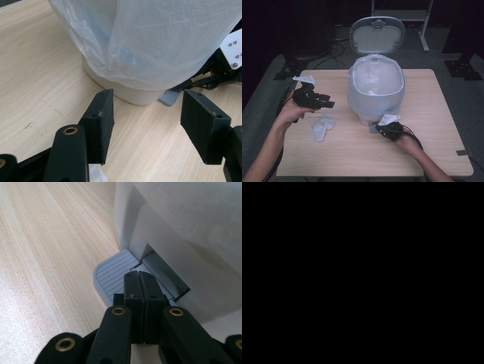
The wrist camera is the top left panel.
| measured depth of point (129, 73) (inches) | 7.5 |
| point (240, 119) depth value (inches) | 13.5 |
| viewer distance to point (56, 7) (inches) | 7.3 |
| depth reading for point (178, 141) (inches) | 11.5 |
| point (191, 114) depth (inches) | 3.5 |
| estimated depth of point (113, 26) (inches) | 6.2 |
